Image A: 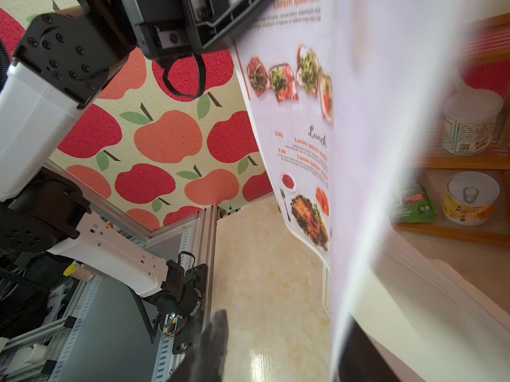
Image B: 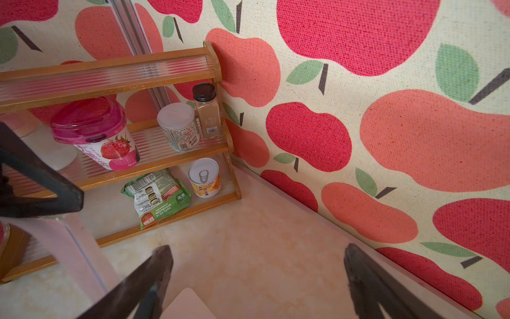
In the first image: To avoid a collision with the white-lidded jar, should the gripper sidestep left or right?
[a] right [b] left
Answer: b
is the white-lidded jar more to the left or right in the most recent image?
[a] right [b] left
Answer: b
